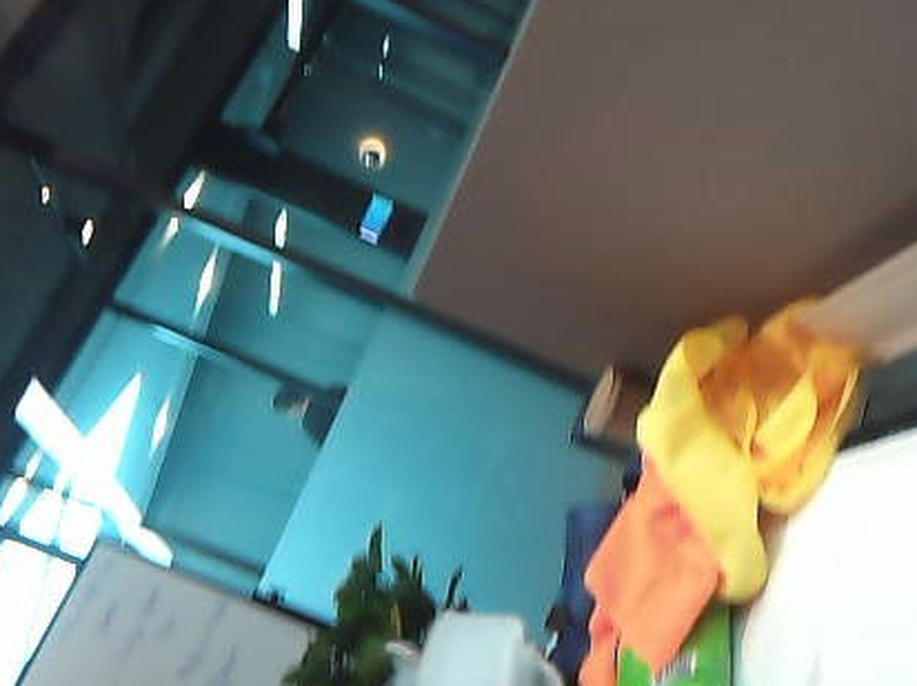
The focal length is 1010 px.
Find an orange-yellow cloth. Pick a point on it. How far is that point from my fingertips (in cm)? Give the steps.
Where the fingertips would meet: at (475, 678), depth ~ 9.6 cm
Orange-yellow cloth: at (742, 422), depth ~ 81.8 cm
Forward = object depth - fingertip depth = 81.8 - 9.6 = 72.2 cm
Right of the fingertips ~ 14.9 cm
Down from the fingertips ~ 7.4 cm
Straight-line distance = sqrt(forward**2 + right**2 + down**2) = sqrt(72.2**2 + 14.9**2 + 7.4**2) = 74.1 cm
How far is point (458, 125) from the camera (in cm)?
518.6
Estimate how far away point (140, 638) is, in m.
2.32
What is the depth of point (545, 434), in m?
3.10
